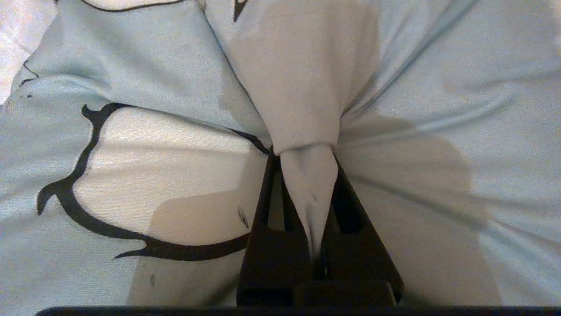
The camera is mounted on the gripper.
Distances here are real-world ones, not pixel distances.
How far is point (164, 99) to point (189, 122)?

0.020 metres

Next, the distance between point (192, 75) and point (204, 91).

0.014 metres

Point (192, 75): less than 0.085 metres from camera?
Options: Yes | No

No

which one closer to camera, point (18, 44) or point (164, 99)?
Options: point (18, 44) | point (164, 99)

point (164, 99)

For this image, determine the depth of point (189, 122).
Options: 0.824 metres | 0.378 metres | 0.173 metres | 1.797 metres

0.173 metres

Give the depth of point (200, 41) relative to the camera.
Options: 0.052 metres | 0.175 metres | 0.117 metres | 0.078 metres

0.175 metres

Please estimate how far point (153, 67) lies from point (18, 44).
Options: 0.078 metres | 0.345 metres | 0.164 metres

0.164 metres

